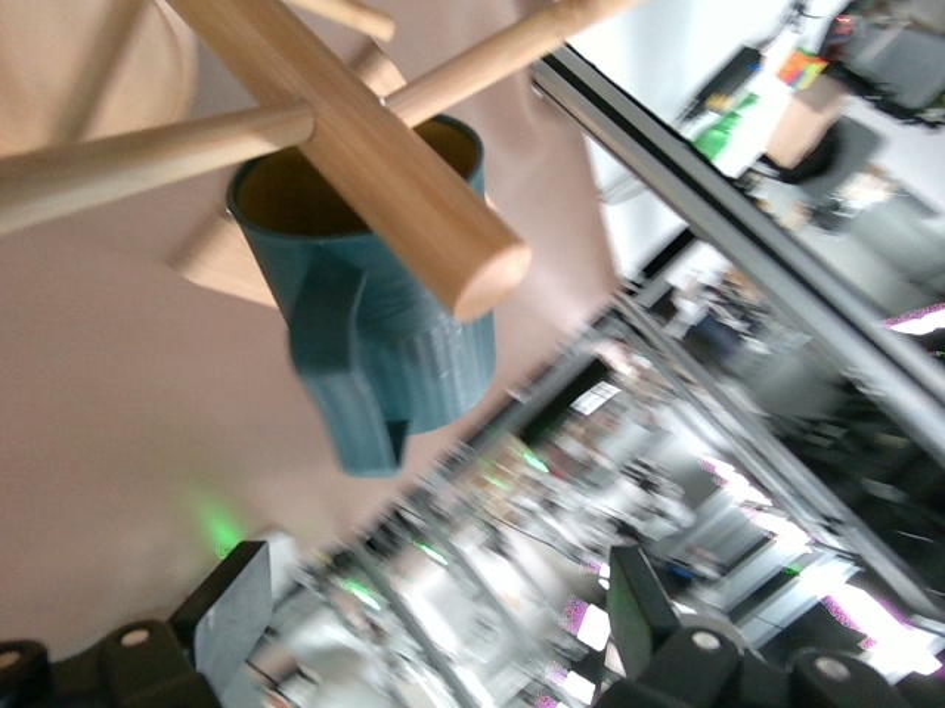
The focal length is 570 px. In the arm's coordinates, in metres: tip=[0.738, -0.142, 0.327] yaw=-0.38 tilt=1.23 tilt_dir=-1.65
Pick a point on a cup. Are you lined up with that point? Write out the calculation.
Cup: at (392, 369)
Going straight down, the gripper lands at: (358, 471)
Gap right in the picture: about 0.029 m
Gap up in the picture: about 0.004 m
Picture right, in the arm's axes = (cos(yaw), sin(yaw)) = (cos(-0.38), sin(-0.38)) = (0.929, -0.371)
Picture up, in the arm's axes = (-sin(yaw), cos(yaw)) = (0.371, 0.929)
Move = gap right * picture right + gap up * picture up = 0.029 * (0.929, -0.371) + 0.004 * (0.371, 0.929) = (0.028, -0.007) m
Goal = tip + move = (0.738, -0.142) + (0.028, -0.007) = (0.766, -0.149) m
Distance to move = sqrt(0.028^2 + (-0.007)^2) = 0.029 m
Lined up (within 0.02 m)? 0.029 >= 0.02, so no
